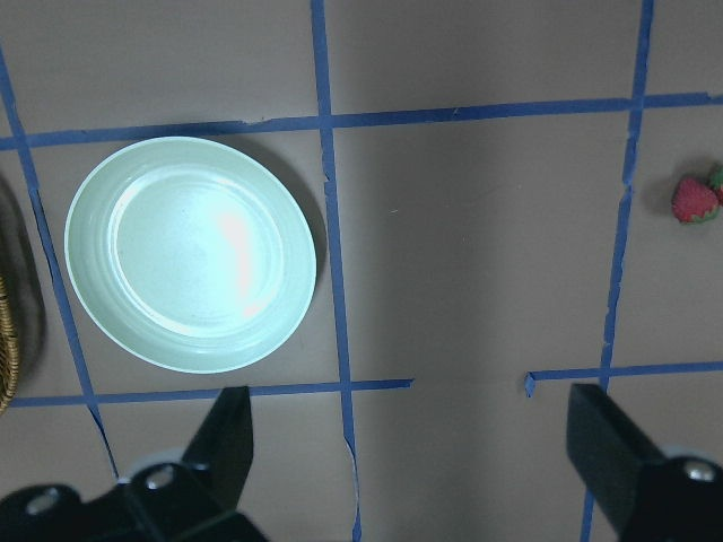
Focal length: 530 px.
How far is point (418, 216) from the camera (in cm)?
43.0
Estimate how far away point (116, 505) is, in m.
0.10
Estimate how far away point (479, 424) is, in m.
0.50
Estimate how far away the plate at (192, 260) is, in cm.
40.4
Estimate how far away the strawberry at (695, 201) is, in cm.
42.4
